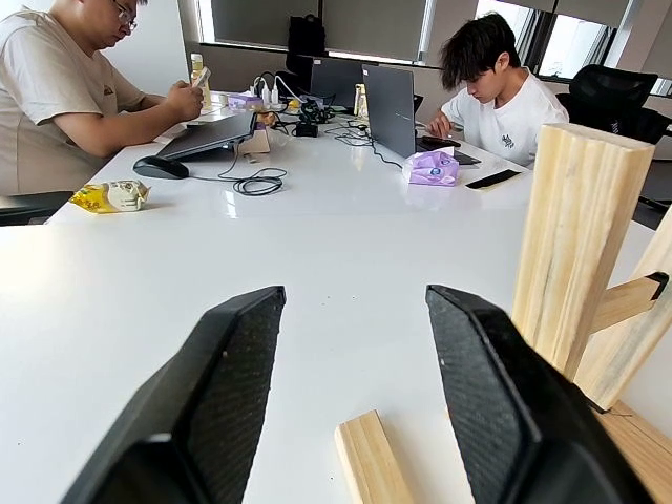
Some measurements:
Question: Estimate how far from the lens the spot at pixel (269, 159) is. Use centimeters. Just the number.
Answer: 91.6

Question: The spot at pixel (106, 32) is it farther from camera than the spot at pixel (294, 132)? Return a boolean.
Answer: false

Question: What's the camera's distance to the spot at pixel (69, 134), in centimeters? Just the number.
Answer: 77.5

